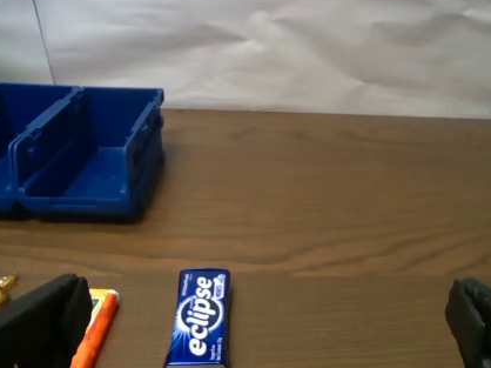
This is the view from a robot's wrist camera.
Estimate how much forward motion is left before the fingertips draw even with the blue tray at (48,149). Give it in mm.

258 mm

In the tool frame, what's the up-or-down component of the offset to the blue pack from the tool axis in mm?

Down by 143 mm

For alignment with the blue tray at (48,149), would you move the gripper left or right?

Left

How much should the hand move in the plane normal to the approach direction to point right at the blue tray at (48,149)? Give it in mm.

Left by 225 mm, down by 96 mm

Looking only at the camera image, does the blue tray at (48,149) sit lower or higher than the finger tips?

Higher

